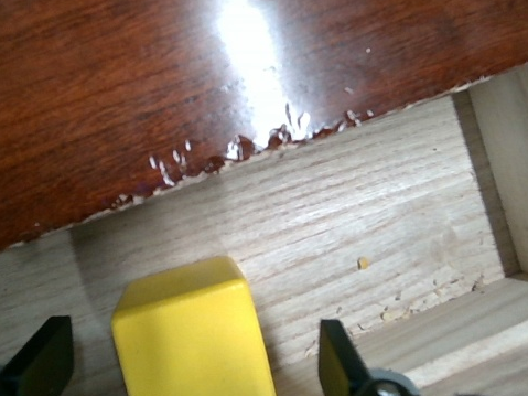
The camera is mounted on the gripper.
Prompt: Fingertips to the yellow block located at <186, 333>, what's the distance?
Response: 1.9cm from the fingertips.

